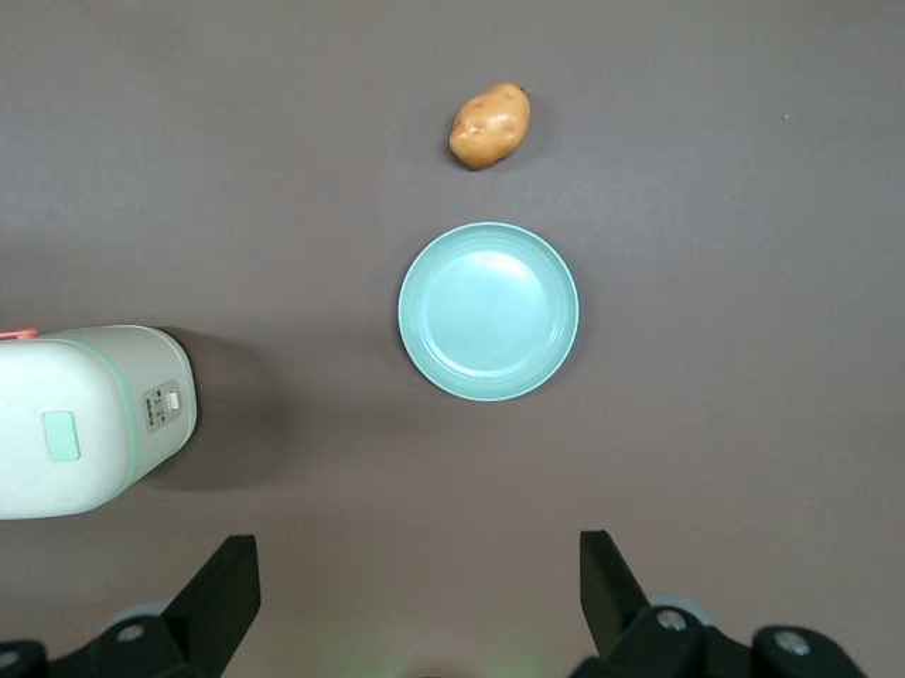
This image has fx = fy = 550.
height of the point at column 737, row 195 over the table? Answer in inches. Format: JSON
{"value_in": 0.0}

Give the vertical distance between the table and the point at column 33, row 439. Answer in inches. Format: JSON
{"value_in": 7.1}

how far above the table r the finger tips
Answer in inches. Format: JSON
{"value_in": 18.8}

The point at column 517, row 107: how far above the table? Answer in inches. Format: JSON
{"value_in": 1.9}

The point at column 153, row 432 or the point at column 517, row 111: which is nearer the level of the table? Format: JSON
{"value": "point at column 517, row 111"}

